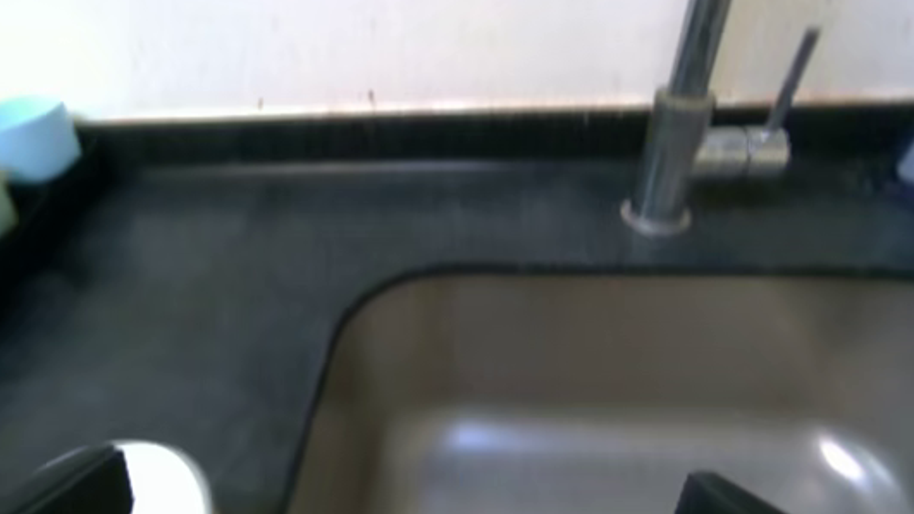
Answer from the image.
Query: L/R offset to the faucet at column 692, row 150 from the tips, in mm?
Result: right by 185 mm
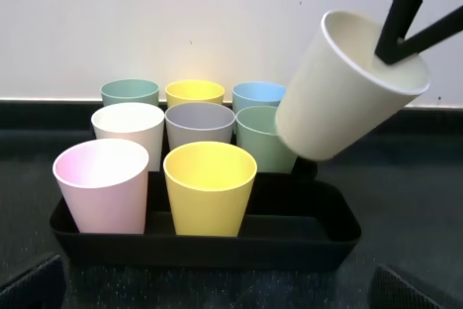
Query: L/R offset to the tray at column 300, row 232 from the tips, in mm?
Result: right by 88 mm
